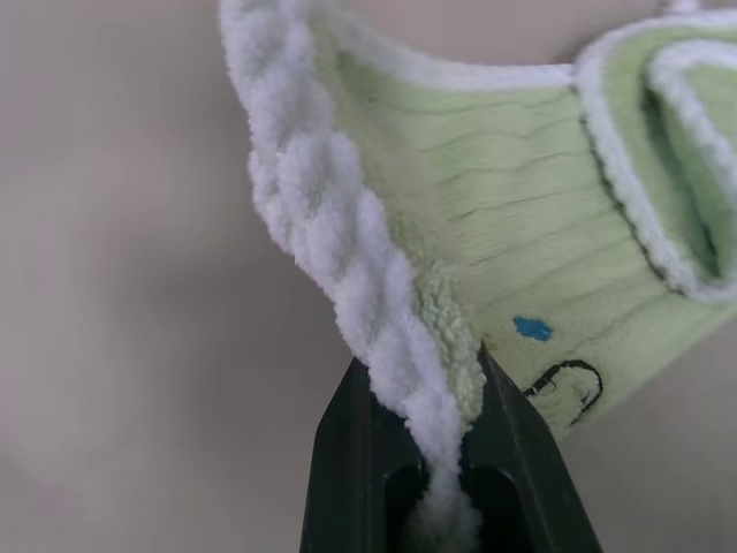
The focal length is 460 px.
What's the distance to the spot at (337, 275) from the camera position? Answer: ~0.063 m
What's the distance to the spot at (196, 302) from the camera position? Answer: ~0.130 m
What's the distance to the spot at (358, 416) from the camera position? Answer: ~0.062 m
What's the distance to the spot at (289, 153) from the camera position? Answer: ~0.063 m
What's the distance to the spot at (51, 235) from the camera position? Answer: ~0.124 m
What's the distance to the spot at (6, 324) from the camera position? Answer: ~0.119 m
